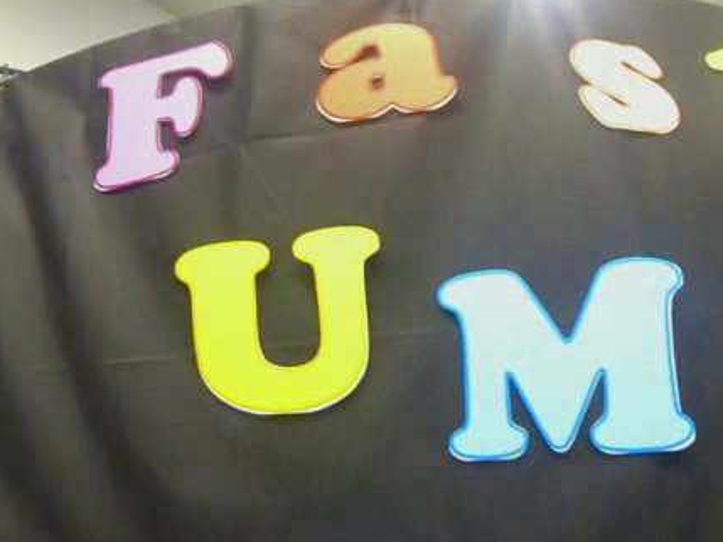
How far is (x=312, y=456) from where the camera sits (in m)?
0.792

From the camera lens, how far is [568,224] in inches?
31.37

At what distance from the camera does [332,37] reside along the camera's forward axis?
37.70 inches

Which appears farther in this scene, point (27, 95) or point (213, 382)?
point (27, 95)

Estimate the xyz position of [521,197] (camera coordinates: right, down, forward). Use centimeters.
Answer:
(23.8, -13.8, 81.9)

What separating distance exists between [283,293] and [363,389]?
0.212 m

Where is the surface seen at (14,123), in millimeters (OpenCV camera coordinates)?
(-718, -423, 976)

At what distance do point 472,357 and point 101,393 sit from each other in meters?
0.602

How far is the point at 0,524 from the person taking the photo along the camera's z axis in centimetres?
72.5

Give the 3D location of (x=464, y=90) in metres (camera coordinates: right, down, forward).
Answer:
(0.163, -0.364, 0.888)

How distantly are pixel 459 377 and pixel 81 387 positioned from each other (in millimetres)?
623

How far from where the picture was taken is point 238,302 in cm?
86.4

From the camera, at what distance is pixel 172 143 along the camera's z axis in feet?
3.099

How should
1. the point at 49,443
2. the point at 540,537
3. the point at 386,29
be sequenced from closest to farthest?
the point at 540,537
the point at 49,443
the point at 386,29

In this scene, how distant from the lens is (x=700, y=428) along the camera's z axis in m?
0.674

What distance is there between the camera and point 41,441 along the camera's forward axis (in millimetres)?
797

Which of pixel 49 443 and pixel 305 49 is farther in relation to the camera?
pixel 305 49

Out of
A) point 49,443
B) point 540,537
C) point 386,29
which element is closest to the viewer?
point 540,537

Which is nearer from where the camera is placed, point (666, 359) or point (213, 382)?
point (666, 359)

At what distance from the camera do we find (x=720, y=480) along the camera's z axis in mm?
642

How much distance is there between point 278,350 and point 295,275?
0.138 meters

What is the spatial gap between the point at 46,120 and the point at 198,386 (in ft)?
2.370

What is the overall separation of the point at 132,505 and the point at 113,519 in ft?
0.157
